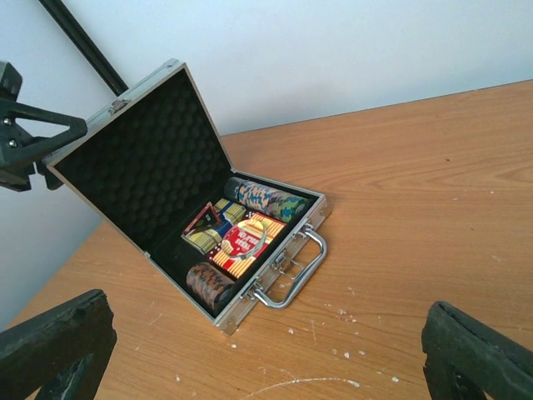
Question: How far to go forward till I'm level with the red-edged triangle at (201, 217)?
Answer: About 36.3 cm.

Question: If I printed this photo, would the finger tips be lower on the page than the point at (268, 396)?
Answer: No.

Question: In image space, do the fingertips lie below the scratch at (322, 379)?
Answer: No.

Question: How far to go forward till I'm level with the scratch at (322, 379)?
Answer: About 11.2 cm.

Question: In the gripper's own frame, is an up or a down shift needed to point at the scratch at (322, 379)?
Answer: Shift down.

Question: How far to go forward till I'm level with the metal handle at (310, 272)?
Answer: About 22.1 cm.

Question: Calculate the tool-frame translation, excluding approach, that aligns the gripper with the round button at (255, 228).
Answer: Go 2.0 cm left and 16.3 cm down.

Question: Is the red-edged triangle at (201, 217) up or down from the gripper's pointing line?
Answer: It's down.

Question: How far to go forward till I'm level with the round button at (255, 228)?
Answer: About 29.4 cm.

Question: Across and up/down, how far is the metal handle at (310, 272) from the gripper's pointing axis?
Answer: Move 4.6 cm right and 17.4 cm down.

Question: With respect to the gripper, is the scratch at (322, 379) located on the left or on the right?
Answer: Right, that's it.

